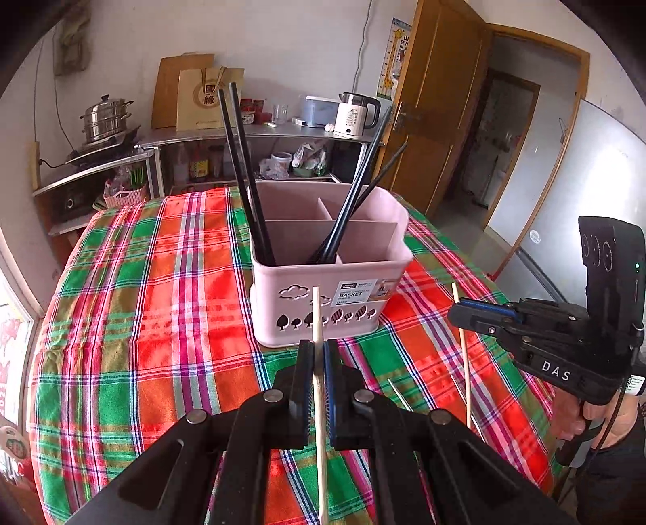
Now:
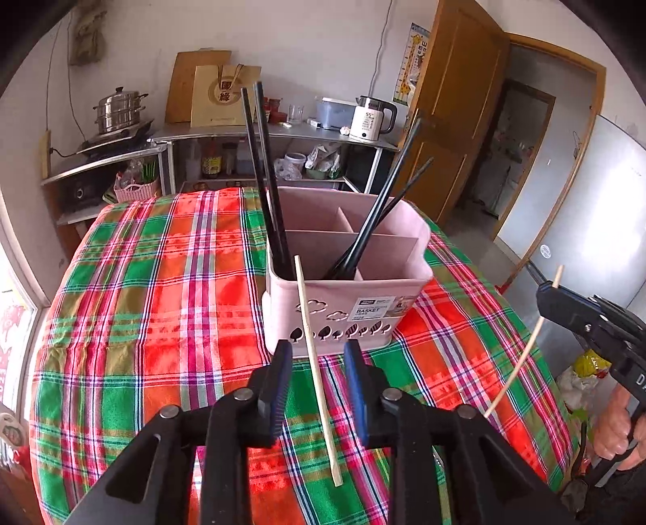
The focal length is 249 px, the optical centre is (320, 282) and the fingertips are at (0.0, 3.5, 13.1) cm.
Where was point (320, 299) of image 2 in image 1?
[302, 284]
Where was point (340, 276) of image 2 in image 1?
[321, 262]
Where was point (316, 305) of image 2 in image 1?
[298, 290]
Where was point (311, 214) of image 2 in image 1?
[291, 205]
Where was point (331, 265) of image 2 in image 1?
[313, 252]
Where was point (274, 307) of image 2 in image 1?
[259, 294]
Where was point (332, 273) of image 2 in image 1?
[314, 259]
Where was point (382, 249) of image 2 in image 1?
[362, 235]
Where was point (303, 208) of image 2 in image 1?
[283, 199]
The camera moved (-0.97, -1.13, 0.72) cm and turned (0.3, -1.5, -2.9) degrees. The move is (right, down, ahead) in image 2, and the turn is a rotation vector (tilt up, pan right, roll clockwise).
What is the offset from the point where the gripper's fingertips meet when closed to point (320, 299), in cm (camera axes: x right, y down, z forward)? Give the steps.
Match in image 1: (302, 284)
Lens distortion: small
Without the rotation = (302, 284) rotated by (-0.3, 1.5, 2.9) degrees = (308, 285)
Parallax in y = 285 - 299 = -14 px
Pixels from centre = 285 - 282 = 3 px
Depth = (focal length * move down - pixels from centre * move ahead) / parallax = (249 * (-1.13) - 3 * 0.72) / (-14) = (-281.37 - 2.16) / (-14) = -283.53 / (-14) = 20.3 cm
Right of the camera = (x - centre x) * depth / focal length = (320 - 320) * 20.3 / 249 = 0.0 cm
Down from the camera = (y - centre y) * depth / focal length = (299 - 282) * 20.3 / 249 = 1.4 cm
From the fingertips = (right, down, depth) - fingertips = (0.0, 1.4, 20.3) - (0.0, 3.5, 13.1) = (0.0, -2.1, 7.2) cm
Between the fingers? no
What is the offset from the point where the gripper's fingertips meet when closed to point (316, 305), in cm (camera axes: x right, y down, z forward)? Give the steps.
Match in image 1: (298, 290)
Lens distortion: small
Without the rotation = (298, 290) rotated by (-0.3, 1.5, 2.9) degrees = (304, 290)
Parallax in y = 290 - 305 = -15 px
Pixels from centre = 290 - 282 = 8 px
Depth = (focal length * move down - pixels from centre * move ahead) / parallax = (249 * (-1.13) - 8 * 0.72) / (-15) = (-281.37 - 5.76) / (-15) = -287.13 / (-15) = 19.1 cm
Right of the camera = (x - centre x) * depth / focal length = (316 - 320) * 19.1 / 249 = -0.3 cm
Down from the camera = (y - centre y) * depth / focal length = (305 - 282) * 19.1 / 249 = 1.8 cm
From the fingertips = (right, down, depth) - fingertips = (-0.3, 1.8, 19.1) - (0.0, 3.5, 13.1) = (-0.3, -1.7, 6.0) cm
Between the fingers? no
